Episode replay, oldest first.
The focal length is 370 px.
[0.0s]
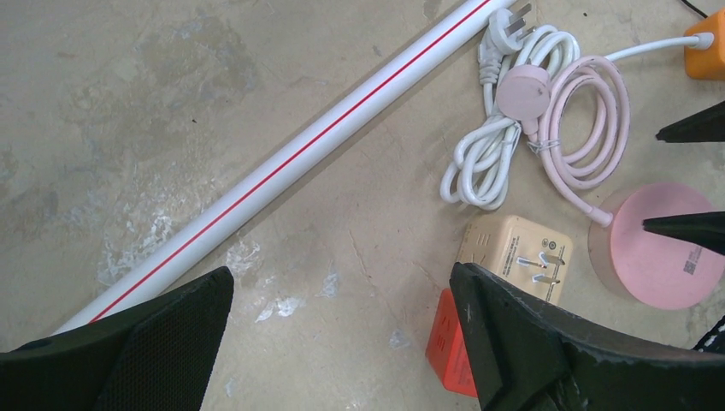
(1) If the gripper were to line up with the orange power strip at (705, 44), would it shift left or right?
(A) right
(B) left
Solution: (A) right
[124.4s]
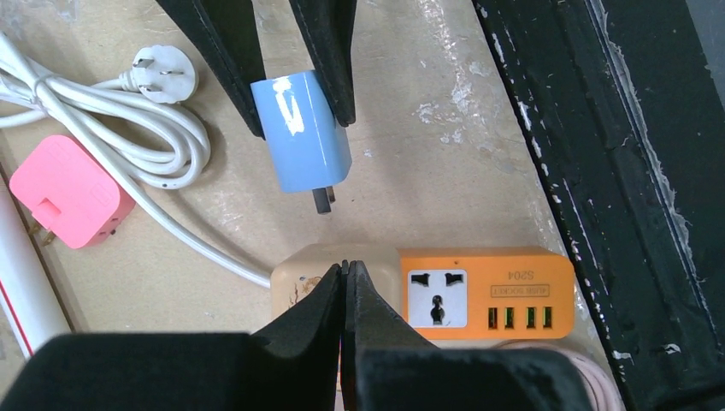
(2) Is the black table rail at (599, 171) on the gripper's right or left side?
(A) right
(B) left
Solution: (A) right
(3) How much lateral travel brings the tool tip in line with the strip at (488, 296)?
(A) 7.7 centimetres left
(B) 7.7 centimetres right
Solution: (B) 7.7 centimetres right
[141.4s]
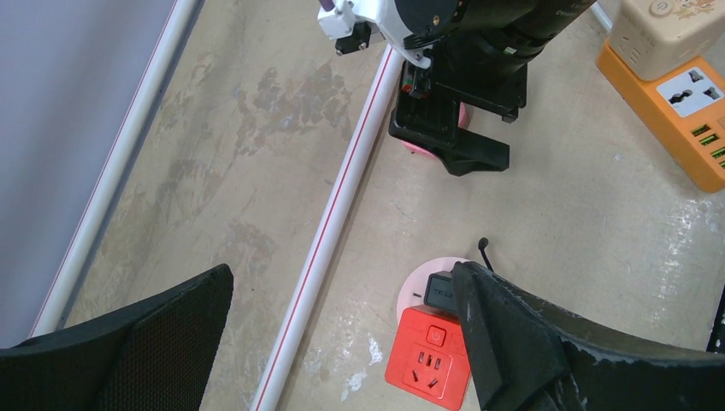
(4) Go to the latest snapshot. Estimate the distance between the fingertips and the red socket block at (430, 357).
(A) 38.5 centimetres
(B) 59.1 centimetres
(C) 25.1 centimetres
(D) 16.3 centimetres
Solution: (D) 16.3 centimetres
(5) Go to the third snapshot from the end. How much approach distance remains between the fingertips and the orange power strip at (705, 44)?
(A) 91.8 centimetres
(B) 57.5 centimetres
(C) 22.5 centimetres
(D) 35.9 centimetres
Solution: (C) 22.5 centimetres
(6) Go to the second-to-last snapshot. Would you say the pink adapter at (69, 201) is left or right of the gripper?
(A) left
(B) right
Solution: (A) left
